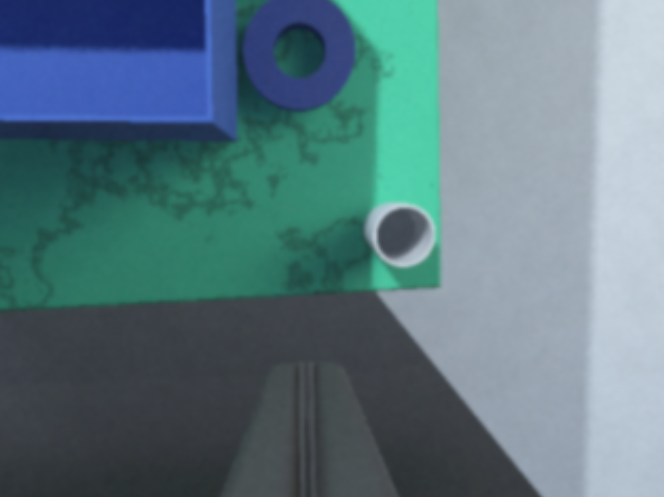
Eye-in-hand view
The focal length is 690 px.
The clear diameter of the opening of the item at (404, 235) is 33 millimeters.
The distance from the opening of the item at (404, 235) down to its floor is 52 millimeters.
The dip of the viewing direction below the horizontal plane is 83 deg.
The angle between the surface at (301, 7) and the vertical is 90 deg.
